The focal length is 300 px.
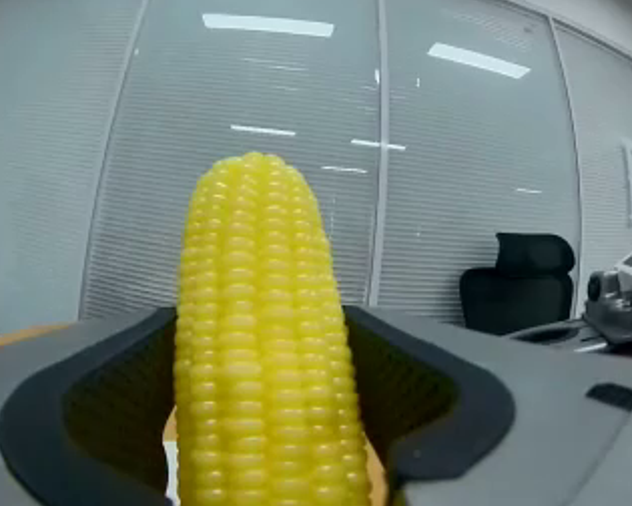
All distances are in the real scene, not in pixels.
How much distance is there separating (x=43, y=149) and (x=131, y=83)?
475 millimetres

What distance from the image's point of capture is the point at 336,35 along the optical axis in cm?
102.9

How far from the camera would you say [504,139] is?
118.6 cm

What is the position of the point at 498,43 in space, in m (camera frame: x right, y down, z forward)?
(0.940, -0.932, 1.158)

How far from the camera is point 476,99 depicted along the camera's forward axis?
115.0cm

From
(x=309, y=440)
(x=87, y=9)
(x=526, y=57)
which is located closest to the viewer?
(x=309, y=440)

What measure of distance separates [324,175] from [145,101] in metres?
0.750

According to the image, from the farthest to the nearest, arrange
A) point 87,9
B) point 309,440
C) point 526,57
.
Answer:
point 526,57, point 87,9, point 309,440

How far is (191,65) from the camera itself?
94.4cm

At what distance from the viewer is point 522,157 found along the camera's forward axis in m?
1.208

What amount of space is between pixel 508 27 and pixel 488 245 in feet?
3.623

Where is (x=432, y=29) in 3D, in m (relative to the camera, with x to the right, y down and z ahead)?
(0.571, -0.951, 1.095)

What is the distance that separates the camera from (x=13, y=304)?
912 millimetres

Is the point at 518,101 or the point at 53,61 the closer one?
the point at 53,61

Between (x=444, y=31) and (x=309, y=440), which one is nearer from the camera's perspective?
(x=309, y=440)

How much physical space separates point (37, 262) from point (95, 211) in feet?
1.133

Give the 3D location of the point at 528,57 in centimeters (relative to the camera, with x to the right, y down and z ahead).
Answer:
(112.5, -88.3, 119.3)

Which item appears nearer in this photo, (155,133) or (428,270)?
(155,133)

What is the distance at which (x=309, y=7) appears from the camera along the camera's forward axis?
100.0 cm

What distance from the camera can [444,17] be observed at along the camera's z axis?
1.102m

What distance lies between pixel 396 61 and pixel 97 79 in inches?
49.74

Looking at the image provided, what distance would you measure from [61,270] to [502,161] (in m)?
1.840

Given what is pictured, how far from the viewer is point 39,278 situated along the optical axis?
0.924 metres
